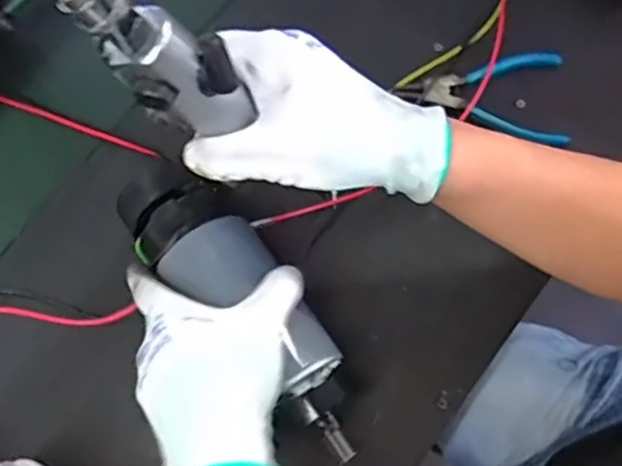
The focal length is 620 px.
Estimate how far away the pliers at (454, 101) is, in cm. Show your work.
Edge pixels: (414, 81), (558, 69)
True size across the view ≈ 11.5 cm
Size in pixels = sqrt((558 - 414)^2 + (81 - 69)^2) = 144 px
Depth = focal length * true size / size in pixels = 620 * 11.5 / 144 = 49.5 cm
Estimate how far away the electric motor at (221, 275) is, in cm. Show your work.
Edge pixels: (139, 174), (354, 456)
True size across the view ≈ 24.1 cm
Size in pixels = sqrt((354 - 139)^2 + (456 - 174)^2) = 355 px
Depth = focal length * true size / size in pixels = 620 * 24.1 / 355 = 42.1 cm
